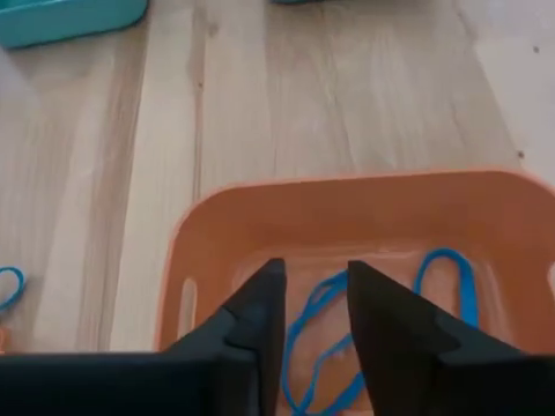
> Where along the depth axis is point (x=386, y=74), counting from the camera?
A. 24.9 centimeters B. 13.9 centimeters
A
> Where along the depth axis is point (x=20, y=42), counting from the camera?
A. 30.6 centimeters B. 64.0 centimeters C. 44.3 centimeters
A
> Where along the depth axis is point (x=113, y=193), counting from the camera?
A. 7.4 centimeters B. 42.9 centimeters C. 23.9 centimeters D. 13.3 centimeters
C
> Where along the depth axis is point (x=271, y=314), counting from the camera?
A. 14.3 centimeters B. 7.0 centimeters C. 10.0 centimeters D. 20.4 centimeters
B
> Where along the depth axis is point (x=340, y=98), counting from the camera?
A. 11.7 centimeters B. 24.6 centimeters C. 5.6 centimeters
B
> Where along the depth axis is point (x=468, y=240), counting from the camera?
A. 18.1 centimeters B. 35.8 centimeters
A
